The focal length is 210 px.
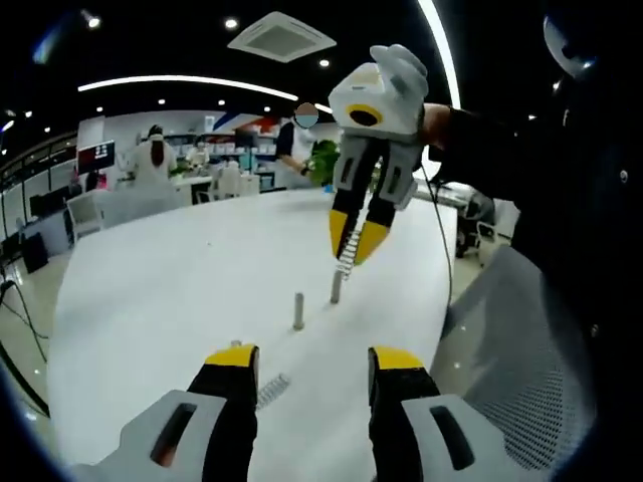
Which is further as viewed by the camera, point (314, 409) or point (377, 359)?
point (314, 409)

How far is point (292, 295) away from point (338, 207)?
21.5cm

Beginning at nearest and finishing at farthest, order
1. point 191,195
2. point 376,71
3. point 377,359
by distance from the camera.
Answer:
point 377,359 < point 376,71 < point 191,195

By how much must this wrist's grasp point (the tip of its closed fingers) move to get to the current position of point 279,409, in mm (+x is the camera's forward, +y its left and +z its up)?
(58, 45, -109)

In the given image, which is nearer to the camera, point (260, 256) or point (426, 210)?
point (260, 256)

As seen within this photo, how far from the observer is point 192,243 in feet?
1.81

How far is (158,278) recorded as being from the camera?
0.36 m

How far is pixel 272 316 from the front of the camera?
1.031 ft

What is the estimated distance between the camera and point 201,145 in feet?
12.59

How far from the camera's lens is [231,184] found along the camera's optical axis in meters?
2.75

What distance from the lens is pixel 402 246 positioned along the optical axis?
0.64m

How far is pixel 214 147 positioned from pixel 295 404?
206.86 inches

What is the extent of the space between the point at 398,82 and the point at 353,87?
3.6 cm

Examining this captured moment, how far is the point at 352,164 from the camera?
0.20 meters

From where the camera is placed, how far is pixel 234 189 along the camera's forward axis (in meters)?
2.80

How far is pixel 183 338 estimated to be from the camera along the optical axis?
23.8 cm

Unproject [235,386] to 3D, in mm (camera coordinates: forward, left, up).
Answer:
(64, 32, -52)

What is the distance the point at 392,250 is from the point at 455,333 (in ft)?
1.16

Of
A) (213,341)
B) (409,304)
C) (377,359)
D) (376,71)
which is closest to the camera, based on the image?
(377,359)

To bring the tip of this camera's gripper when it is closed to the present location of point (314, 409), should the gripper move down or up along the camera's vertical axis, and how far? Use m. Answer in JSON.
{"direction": "down", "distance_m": 0.110}

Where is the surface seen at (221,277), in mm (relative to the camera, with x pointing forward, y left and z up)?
(404, 203, -59)

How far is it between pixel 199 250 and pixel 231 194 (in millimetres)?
2594

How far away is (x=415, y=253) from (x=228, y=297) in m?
0.52

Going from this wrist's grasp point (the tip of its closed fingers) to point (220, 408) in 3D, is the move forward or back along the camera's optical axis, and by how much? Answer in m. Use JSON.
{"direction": "back", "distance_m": 0.067}

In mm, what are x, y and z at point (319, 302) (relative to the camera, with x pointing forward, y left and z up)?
(360, 0, -93)

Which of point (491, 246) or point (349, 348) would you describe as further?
point (491, 246)

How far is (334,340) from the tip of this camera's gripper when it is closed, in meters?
0.18
